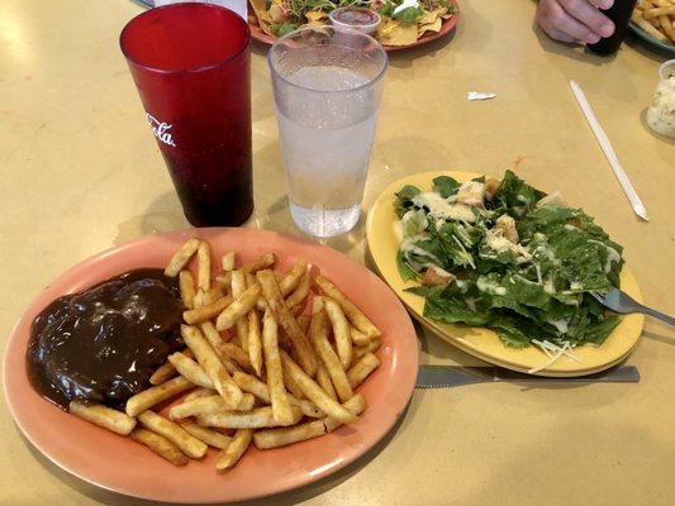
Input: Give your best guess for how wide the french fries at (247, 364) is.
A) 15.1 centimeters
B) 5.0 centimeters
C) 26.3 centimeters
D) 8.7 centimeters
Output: A
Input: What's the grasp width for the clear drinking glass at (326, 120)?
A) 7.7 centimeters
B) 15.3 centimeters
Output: A
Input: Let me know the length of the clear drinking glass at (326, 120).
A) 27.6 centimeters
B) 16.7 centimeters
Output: B
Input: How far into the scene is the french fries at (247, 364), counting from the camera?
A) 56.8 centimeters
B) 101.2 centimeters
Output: A
